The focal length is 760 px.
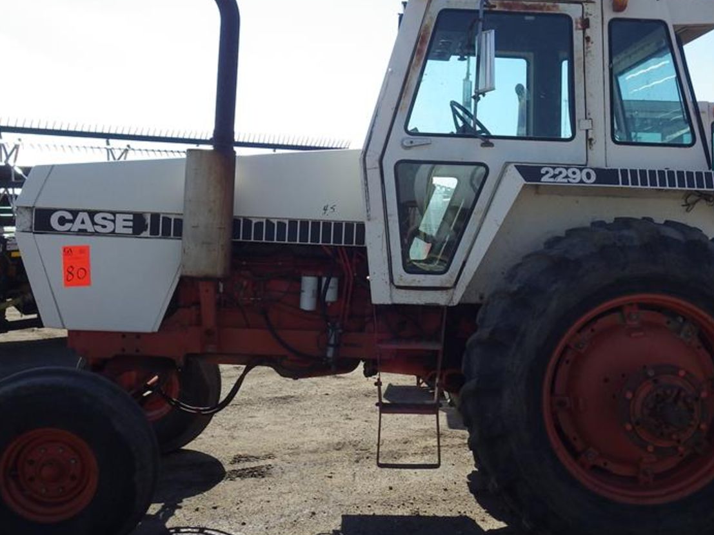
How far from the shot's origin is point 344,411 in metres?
6.34

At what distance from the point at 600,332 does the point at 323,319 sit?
4.95 ft

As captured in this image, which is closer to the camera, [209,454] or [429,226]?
[429,226]

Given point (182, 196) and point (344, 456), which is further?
point (344, 456)

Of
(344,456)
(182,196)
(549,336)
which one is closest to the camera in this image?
(549,336)

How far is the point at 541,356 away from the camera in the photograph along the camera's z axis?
3.32 metres

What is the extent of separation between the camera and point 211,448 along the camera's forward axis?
17.7 ft

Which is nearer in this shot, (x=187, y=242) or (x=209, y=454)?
(x=187, y=242)

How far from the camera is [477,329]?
137 inches

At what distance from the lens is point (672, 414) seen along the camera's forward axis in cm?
332

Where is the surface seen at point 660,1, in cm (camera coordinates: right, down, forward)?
(157, -138, 378)

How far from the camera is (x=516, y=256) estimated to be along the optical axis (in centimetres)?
379

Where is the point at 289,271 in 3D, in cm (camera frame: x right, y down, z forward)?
(-37, 2, 423)

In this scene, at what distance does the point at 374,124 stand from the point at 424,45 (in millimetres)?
476

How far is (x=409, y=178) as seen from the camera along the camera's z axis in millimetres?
3775

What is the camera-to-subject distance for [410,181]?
3.78m

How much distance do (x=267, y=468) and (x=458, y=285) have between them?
2.02 m

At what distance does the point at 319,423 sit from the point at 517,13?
352cm

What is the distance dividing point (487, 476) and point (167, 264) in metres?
1.98

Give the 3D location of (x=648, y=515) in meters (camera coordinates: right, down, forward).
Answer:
(1.31, 1.11, 3.33)

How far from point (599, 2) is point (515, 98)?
64 centimetres

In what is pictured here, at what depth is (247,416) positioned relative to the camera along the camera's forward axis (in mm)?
6263

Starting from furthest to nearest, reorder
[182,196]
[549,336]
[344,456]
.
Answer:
1. [344,456]
2. [182,196]
3. [549,336]
